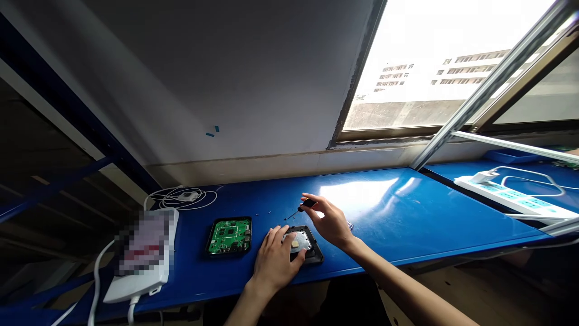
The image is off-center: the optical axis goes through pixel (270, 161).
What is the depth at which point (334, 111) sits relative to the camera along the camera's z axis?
47.8 centimetres

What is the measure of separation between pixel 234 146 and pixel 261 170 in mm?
179

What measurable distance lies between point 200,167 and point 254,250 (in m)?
0.417

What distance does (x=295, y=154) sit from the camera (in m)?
0.591

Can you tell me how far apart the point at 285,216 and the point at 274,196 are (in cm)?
11.1

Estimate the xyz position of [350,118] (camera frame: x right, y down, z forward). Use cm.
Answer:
(119.0, -85.9, 212.8)

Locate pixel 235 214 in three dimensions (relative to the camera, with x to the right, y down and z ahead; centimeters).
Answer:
(-10.9, 21.6, 43.9)

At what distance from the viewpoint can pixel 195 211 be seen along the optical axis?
457mm

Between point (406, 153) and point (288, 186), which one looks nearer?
point (288, 186)

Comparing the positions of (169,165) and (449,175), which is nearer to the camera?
(169,165)

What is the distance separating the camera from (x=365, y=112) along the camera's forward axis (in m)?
2.084

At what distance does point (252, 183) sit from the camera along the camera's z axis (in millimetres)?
619

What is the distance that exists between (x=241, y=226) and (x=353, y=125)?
2.569 m

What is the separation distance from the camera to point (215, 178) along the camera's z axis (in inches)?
23.69

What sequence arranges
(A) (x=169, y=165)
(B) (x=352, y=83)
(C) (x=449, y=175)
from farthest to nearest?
(C) (x=449, y=175) → (A) (x=169, y=165) → (B) (x=352, y=83)

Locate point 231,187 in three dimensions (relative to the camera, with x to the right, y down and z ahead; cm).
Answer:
(-15.8, 13.9, 57.9)

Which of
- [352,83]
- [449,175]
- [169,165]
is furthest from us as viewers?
[449,175]

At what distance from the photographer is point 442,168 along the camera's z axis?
27.17 inches

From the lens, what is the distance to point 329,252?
343 mm

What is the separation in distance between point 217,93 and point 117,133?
375 mm

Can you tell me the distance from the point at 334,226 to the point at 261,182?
0.393m

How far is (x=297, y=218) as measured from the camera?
428mm
